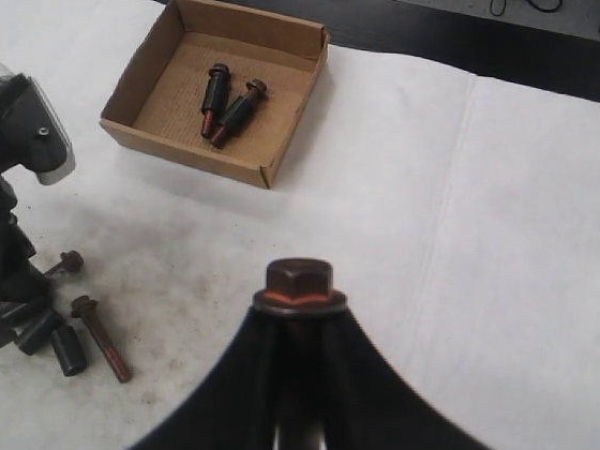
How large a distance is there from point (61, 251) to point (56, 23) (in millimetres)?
261

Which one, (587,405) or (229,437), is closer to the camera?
(229,437)

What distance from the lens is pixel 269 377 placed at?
9.2 cm

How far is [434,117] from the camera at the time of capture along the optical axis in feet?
1.52

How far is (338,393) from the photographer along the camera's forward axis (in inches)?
3.60

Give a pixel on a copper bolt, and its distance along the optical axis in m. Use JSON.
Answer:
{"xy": [299, 283], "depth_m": 0.113}

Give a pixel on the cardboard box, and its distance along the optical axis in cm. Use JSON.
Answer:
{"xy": [139, 71], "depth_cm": 48.0}

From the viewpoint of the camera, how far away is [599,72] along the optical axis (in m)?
0.47

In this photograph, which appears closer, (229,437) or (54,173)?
(229,437)

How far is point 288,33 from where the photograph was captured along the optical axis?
1.578 ft

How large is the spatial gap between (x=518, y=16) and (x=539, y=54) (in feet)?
3.51

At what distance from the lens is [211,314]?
415mm

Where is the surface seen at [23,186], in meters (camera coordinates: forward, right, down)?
(0.473, -0.248, -0.034)

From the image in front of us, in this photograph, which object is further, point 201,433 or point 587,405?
point 587,405

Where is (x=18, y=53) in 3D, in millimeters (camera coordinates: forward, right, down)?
(535, -288, -176)

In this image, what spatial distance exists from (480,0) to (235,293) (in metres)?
1.33

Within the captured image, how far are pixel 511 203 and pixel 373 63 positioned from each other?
0.18 meters

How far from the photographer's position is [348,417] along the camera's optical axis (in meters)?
0.08

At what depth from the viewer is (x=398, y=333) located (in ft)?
1.30
